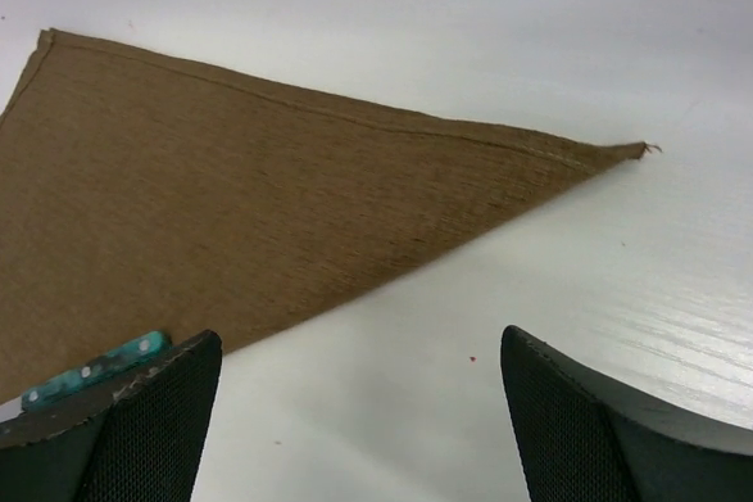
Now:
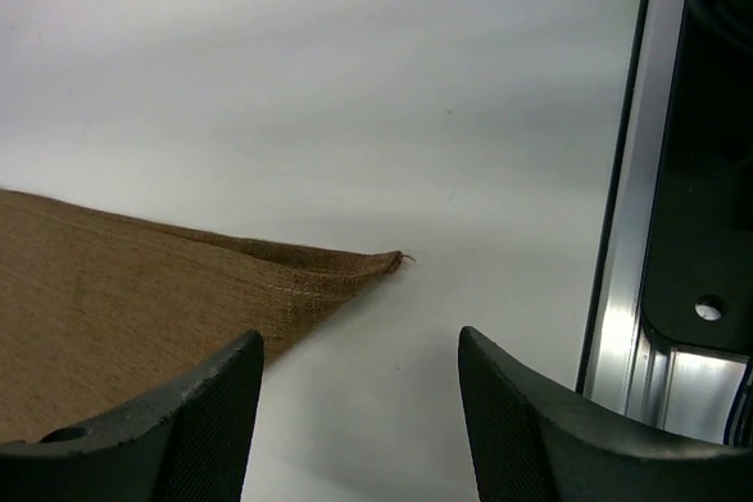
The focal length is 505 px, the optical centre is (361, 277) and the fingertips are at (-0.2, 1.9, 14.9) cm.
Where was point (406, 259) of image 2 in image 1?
[651, 149]
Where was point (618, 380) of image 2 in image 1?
out of view
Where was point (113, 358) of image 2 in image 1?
[300, 216]
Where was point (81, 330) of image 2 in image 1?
[261, 189]
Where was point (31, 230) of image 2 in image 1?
[203, 95]
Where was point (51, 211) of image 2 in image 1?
[231, 79]
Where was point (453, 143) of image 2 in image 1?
[704, 57]
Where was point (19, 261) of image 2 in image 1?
[186, 123]
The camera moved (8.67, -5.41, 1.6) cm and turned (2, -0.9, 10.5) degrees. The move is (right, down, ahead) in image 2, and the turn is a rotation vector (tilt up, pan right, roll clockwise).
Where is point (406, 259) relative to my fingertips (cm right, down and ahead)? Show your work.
Same point in image 1: (651, 149)
Lens distortion: small
Without the rotation = (651, 149) rotated by (-2, 0.9, -10.5) degrees = (632, 115)
Parallax in x = 632 − 406 = 226 px
Pixels from centre = 632 − 361 = 271 px
Depth = (focal length × move right − pixels from centre × move ahead) ÷ parallax = (505 × 8.67 − 271 × 1.6) ÷ 226 = (4378.35 − 433.6) ÷ 226 = 3944.75 ÷ 226 = 17.5 cm
Right of the camera = (x − centre x) × depth ÷ focal length = (406 − 361) × 17.5 ÷ 505 = 1.6 cm
Down from the camera = (y − centre y) × depth ÷ focal length = (259 − 277) × 17.5 ÷ 505 = -0.6 cm
From the fingertips = (right, down, depth) − fingertips = (1.6, -0.6, 17.5) − (-0.2, 1.9, 14.9) = (1.8, -2.5, 2.6) cm
If I closed now, would that point be between the fingertips? no
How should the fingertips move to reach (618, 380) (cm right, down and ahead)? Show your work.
Same point in image 1: out of view, so can't triangulate
Depth ≈ 13.2 cm
Right of the camera = (x − centre x) × depth ÷ focal length = (618 − 361) × 13.2 ÷ 505 = 6.7 cm
Down from the camera = (y − centre y) × depth ÷ focal length = (380 − 277) × 13.2 ÷ 505 = 2.7 cm
From the fingertips = (right, down, depth) − fingertips = (6.7, 2.7, 13.2) − (-0.2, 1.9, 14.9) = (6.9, 0.8, -1.7) cm
If I closed now, would that point be between the fingertips? no
